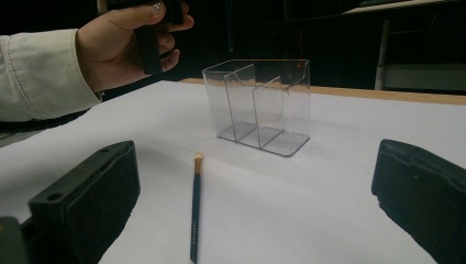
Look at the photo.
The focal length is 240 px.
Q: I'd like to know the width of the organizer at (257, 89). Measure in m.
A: 0.132 m
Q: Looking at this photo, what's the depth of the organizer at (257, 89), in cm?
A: 26.8 cm
